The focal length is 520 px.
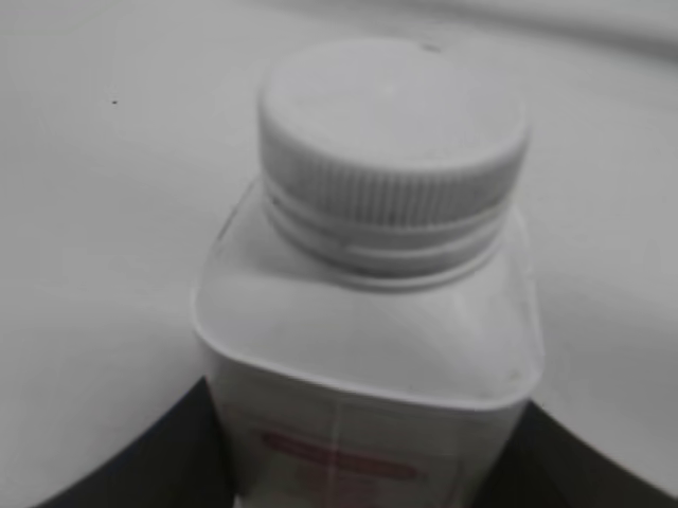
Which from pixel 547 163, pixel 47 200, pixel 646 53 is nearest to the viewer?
pixel 47 200

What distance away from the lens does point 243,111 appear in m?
0.27

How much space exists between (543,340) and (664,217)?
10.7 centimetres

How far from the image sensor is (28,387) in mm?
157

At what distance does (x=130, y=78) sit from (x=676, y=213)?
28.2 centimetres

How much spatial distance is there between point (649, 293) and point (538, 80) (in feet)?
0.55

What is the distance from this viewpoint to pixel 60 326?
17.3 cm

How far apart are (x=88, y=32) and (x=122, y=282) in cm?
19.6

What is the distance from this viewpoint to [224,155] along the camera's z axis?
0.801 feet

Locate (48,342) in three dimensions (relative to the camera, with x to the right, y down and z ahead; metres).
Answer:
(-0.093, 0.034, 0.168)

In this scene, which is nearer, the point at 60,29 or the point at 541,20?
the point at 60,29

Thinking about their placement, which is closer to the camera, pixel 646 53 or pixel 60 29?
pixel 60 29

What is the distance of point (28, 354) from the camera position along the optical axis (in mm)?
165

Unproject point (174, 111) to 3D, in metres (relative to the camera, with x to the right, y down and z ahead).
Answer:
(-0.083, -0.063, 0.264)

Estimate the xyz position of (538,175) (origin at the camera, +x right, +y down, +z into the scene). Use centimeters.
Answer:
(9.9, -3.1, 25.9)

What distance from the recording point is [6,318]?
0.17 meters

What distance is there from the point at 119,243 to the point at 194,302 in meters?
0.04

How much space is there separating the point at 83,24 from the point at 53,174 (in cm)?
14.0

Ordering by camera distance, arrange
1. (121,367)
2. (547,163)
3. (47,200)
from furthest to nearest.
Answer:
(547,163)
(47,200)
(121,367)

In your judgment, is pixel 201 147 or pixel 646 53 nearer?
pixel 201 147

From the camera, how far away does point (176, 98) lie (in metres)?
0.27

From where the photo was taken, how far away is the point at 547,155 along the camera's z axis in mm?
271

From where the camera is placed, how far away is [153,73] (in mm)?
286
